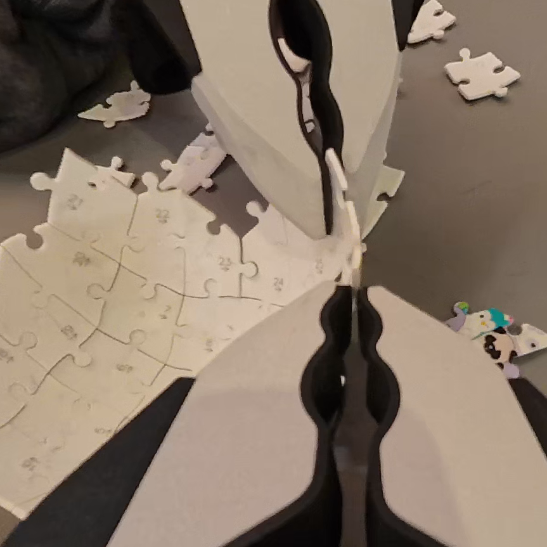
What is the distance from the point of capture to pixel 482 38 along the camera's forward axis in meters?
0.273

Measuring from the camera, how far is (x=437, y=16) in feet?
0.949

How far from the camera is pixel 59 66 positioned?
30.3 cm

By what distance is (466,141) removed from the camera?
23.6 centimetres

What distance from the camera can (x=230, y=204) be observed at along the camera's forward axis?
258mm

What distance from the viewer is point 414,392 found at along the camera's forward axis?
0.086 metres

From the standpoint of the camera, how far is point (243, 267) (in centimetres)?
18.9

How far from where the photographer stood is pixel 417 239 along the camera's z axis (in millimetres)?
213

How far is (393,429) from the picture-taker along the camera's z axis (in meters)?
0.078
